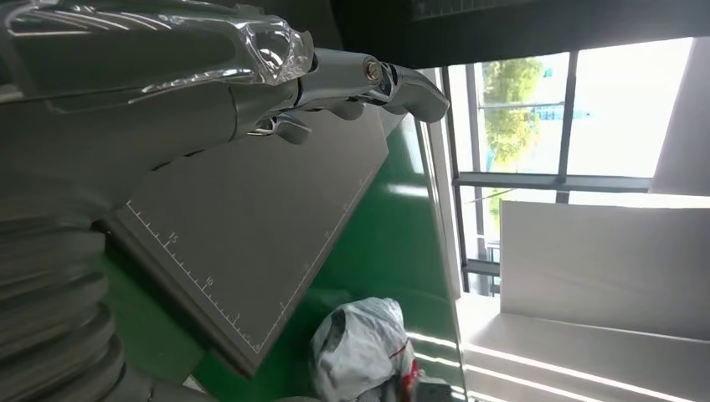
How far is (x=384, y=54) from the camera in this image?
0.423 meters
